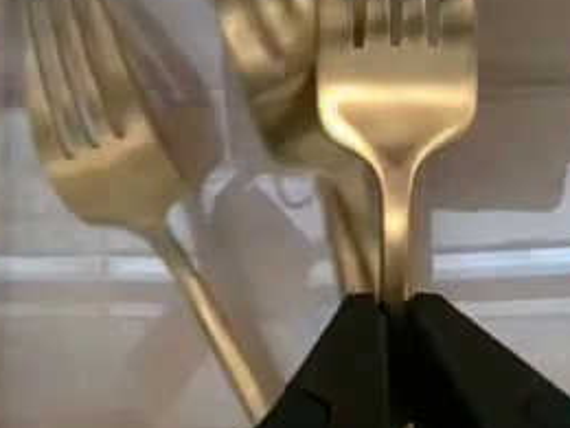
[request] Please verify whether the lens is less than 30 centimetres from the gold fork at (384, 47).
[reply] Yes
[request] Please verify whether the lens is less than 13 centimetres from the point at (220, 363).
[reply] No
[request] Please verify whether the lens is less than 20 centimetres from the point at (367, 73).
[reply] Yes
